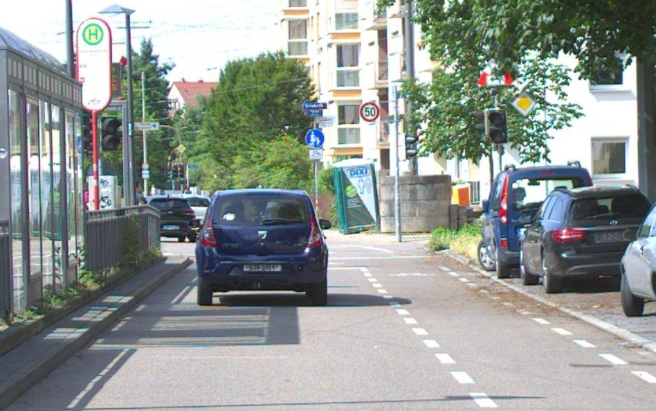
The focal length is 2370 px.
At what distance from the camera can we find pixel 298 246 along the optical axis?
29.7 meters

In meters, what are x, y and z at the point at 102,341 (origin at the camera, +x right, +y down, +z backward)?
(-2.13, 1.28, -22.40)

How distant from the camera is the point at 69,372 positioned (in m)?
19.5

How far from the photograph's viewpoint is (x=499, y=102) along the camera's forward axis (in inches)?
2258

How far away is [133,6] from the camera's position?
43.2m

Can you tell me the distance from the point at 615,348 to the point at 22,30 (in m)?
7.06

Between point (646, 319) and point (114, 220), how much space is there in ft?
26.4

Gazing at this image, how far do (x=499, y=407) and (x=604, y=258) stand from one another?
16.2 meters

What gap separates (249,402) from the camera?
17129 millimetres

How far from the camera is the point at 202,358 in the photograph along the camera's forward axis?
21.2m

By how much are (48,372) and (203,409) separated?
228 cm

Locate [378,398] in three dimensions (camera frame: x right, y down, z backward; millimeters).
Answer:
(366, 1404, -17357)

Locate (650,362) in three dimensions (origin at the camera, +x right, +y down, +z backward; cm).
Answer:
(281, 136, -2074)

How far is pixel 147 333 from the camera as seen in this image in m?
24.8

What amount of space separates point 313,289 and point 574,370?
10749 millimetres

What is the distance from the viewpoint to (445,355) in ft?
71.0

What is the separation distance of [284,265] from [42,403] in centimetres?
1271

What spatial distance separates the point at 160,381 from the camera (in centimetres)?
1877
